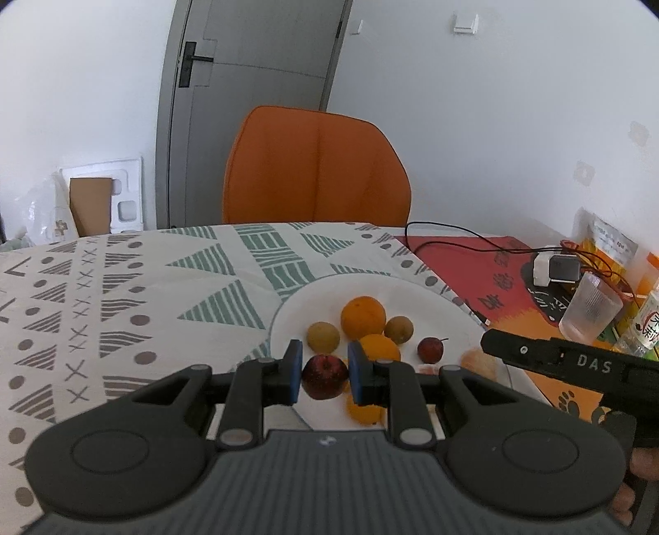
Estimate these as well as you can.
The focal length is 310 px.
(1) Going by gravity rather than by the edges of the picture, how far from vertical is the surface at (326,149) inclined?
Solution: 21 deg.
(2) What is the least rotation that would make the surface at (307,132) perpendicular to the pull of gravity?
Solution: 61 deg.
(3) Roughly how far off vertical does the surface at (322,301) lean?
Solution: 59 deg.
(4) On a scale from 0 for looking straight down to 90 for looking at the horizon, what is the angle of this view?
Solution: 59 deg.
